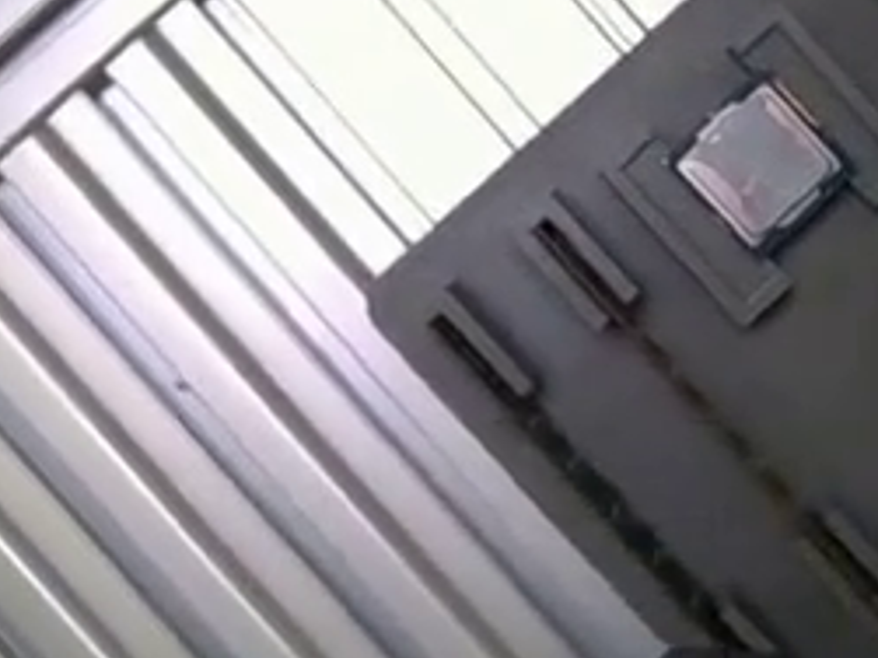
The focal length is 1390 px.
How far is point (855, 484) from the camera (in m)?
0.370
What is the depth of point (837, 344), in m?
0.369
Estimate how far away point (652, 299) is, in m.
0.367
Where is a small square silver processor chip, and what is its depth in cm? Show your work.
Location: (760, 166)
Edge pixels: (715, 113), (802, 218)
Apparent span = sqrt((802 - 715)^2 + (218 - 113)^2) = 136 px
Physical span: about 3.5 cm
Depth = focal length * physical span / apparent span = 1390 * 3.5 / 136 = 35.8 cm
